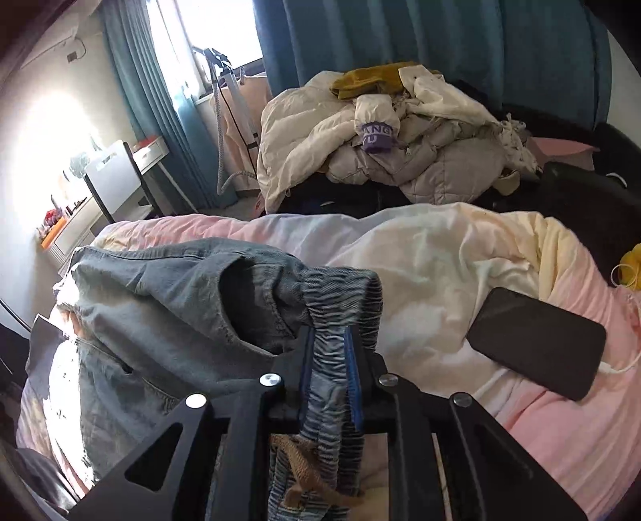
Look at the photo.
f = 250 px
- What is the distance between the camera and the desk (mm)?
- 1254 millimeters
